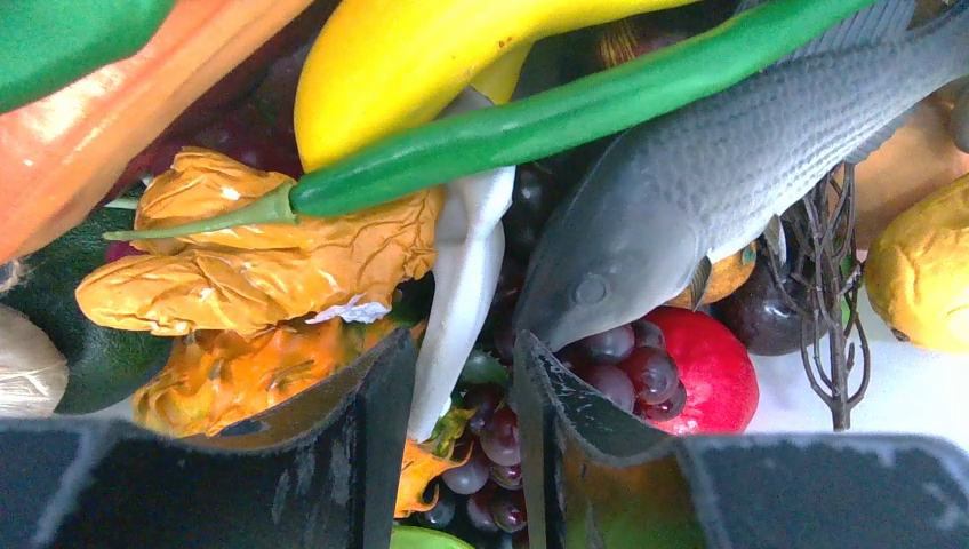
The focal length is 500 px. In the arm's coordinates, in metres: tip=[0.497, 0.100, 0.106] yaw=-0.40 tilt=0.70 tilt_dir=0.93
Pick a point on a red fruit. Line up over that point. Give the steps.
Red fruit: pixel (714, 372)
Spot straight below the gripper: (463, 335)
Gap right in the image ≈ 0.113 m
Gap up in the image ≈ -0.034 m
Image right, in the arm's axes = (cos(yaw), sin(yaw)) = (cos(-0.40), sin(-0.40)) = (0.921, -0.389)
Image up, in the arm's axes = (-sin(yaw), cos(yaw)) = (0.389, 0.921)
Move = gap right * image right + gap up * image up = 0.113 * (0.921, -0.389) + (-0.034) * (0.389, 0.921) = (0.091, -0.075) m
Target = tip + move = (0.497, 0.100) + (0.091, -0.075) = (0.588, 0.025) m
Length of the move = sqrt(0.091^2 + (-0.075)^2) = 0.118 m
Lined up already (within 0.02 m)? 0.118 >= 0.02, so no
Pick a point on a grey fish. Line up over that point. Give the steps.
Grey fish: pixel (709, 195)
Spot straight below the gripper: (463, 335)
Gap right in the image ≈ 0.071 m
Gap up in the image ≈ 0.042 m
Image right, in the arm's axes = (cos(yaw), sin(yaw)) = (cos(-0.40), sin(-0.40)) = (0.921, -0.389)
Image up, in the arm's axes = (-sin(yaw), cos(yaw)) = (0.389, 0.921)
Move = gap right * image right + gap up * image up = 0.071 * (0.921, -0.389) + 0.042 * (0.389, 0.921) = (0.082, 0.011) m
Target = tip + move = (0.497, 0.100) + (0.082, 0.011) = (0.579, 0.111) m
Length of the move = sqrt(0.082^2 + 0.011^2) = 0.083 m
Lined up already (within 0.02 m)? 0.083 >= 0.02, so no
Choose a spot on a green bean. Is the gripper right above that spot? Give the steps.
Green bean: pixel (571, 114)
Spot straight below the gripper: (463, 335)
Gap right in the image ≈ 0.023 m
Gap up in the image ≈ 0.062 m
Image right, in the arm's axes = (cos(yaw), sin(yaw)) = (cos(-0.40), sin(-0.40)) = (0.921, -0.389)
Image up, in the arm's axes = (-sin(yaw), cos(yaw)) = (0.389, 0.921)
Move = gap right * image right + gap up * image up = 0.023 * (0.921, -0.389) + 0.062 * (0.389, 0.921) = (0.045, 0.048) m
Target = tip + move = (0.497, 0.100) + (0.045, 0.048) = (0.542, 0.148) m
Length of the move = sqrt(0.045^2 + 0.048^2) = 0.066 m
Lined up (within 0.02 m)? 0.066 >= 0.02, so no
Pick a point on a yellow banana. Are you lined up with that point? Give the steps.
Yellow banana: pixel (389, 69)
Spot straight below the gripper: (463, 335)
Gap right in the image ≈ -0.020 m
Gap up in the image ≈ 0.073 m
Image right, in the arm's axes = (cos(yaw), sin(yaw)) = (cos(-0.40), sin(-0.40)) = (0.921, -0.389)
Image up, in the arm's axes = (-sin(yaw), cos(yaw)) = (0.389, 0.921)
Move = gap right * image right + gap up * image up = -0.020 * (0.921, -0.389) + 0.073 * (0.389, 0.921) = (0.010, 0.075) m
Target = tip + move = (0.497, 0.100) + (0.010, 0.075) = (0.507, 0.175) m
Length of the move = sqrt(0.010^2 + 0.075^2) = 0.076 m
Lined up (within 0.02 m)? 0.076 >= 0.02, so no
